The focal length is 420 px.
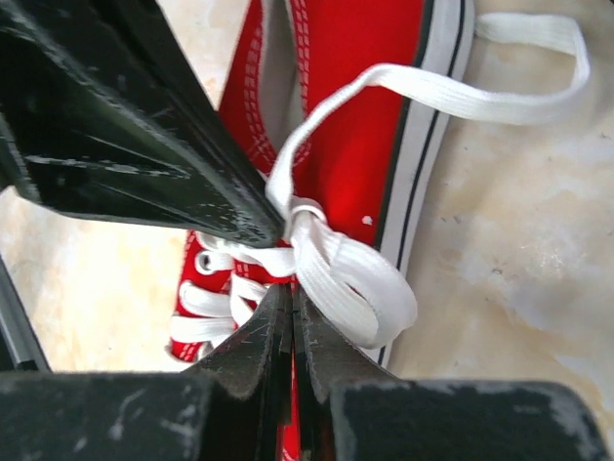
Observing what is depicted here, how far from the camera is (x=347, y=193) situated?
132 mm

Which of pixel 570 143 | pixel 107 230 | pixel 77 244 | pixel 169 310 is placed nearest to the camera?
pixel 570 143

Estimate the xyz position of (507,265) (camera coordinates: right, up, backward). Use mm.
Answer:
(67, -12, -141)

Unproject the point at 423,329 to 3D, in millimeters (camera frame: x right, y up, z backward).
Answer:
(43, -37, -157)

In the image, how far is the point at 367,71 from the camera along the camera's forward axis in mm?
120

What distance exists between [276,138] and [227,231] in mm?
41

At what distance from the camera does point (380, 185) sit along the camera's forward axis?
0.433 feet

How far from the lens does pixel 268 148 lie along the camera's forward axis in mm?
153

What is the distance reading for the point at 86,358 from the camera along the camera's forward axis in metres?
0.310

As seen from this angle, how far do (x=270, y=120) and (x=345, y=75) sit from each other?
37 millimetres

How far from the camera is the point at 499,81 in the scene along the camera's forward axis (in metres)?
0.146

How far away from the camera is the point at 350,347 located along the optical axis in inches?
3.54

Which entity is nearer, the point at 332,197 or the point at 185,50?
the point at 332,197

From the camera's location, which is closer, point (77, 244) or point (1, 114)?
point (1, 114)

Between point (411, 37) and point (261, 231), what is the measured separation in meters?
0.075

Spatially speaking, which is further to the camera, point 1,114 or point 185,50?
point 185,50

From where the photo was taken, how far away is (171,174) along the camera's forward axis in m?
0.129

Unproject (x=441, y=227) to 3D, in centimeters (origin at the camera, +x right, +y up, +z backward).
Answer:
(4.9, 0.1, -15.6)

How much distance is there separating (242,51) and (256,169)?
0.041 metres

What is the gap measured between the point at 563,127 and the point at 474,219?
39 mm

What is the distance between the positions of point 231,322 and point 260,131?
7.2cm

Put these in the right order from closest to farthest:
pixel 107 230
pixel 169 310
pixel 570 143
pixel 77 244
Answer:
pixel 570 143
pixel 169 310
pixel 107 230
pixel 77 244

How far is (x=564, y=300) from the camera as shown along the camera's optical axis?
5.15 inches
